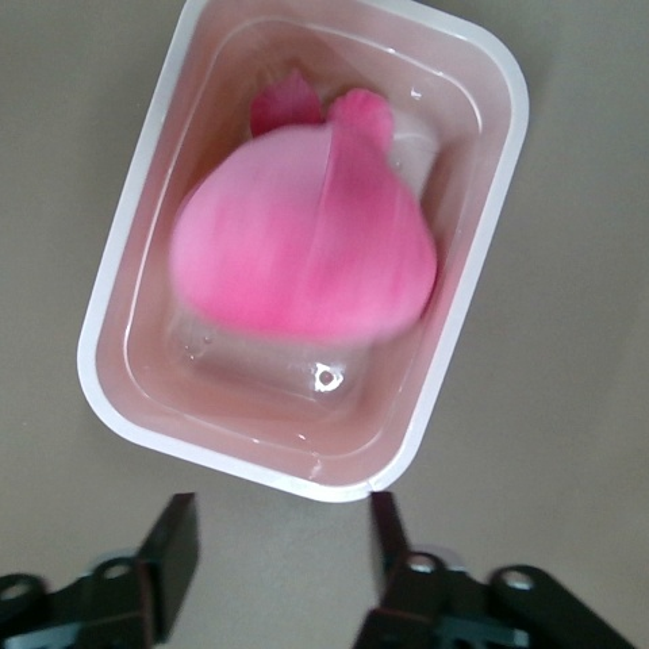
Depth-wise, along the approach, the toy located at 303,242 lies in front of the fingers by 6.3 inches.
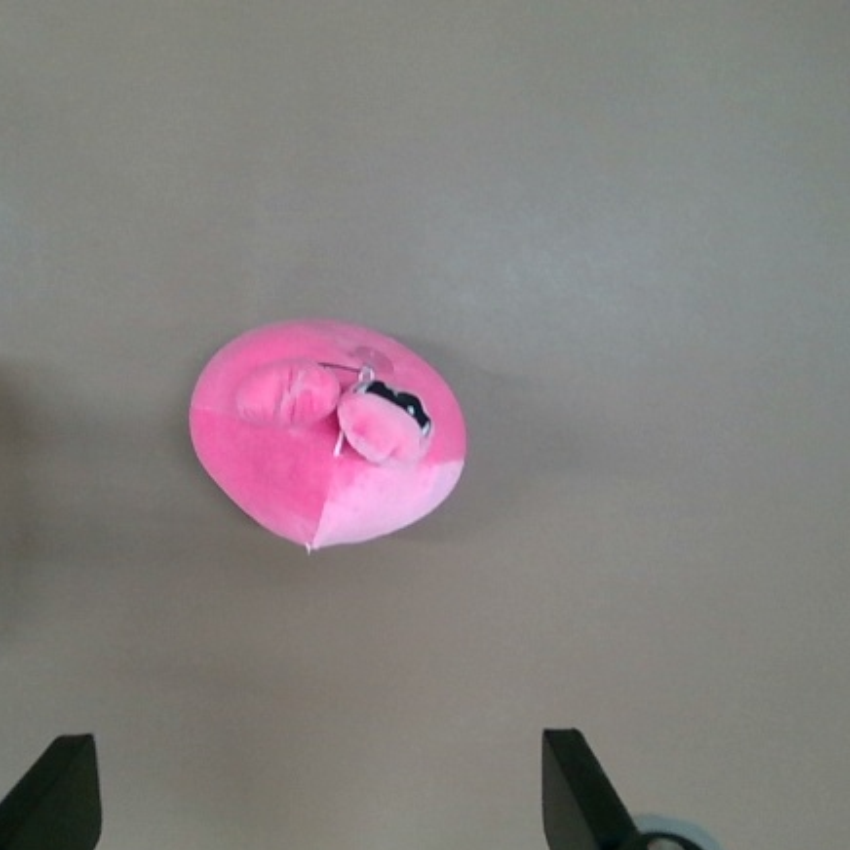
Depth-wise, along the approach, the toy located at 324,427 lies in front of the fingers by 11.4 inches.
